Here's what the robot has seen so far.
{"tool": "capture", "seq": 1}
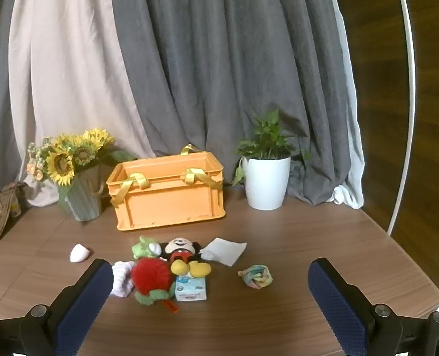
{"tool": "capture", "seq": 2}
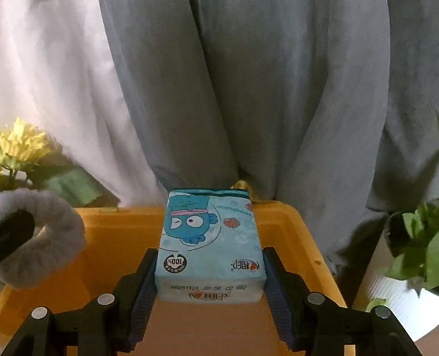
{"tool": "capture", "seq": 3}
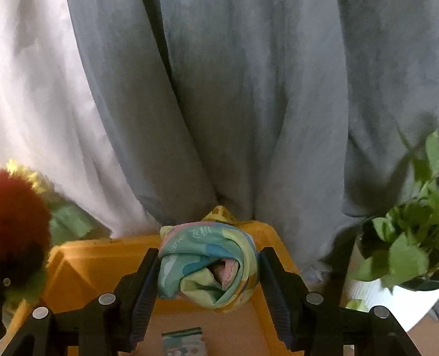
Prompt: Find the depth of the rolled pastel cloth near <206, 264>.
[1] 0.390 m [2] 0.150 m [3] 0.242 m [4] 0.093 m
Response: 4

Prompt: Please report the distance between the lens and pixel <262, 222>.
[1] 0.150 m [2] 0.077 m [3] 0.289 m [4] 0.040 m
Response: 3

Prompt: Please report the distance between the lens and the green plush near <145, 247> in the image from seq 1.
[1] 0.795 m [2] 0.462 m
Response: 2

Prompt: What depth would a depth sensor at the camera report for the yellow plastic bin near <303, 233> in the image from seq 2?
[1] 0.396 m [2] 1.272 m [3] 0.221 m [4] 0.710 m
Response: 3

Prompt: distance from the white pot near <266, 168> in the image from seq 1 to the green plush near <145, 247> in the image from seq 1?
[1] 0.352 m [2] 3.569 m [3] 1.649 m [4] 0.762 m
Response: 1

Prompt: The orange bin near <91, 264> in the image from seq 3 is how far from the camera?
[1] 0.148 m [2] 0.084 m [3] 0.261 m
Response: 3

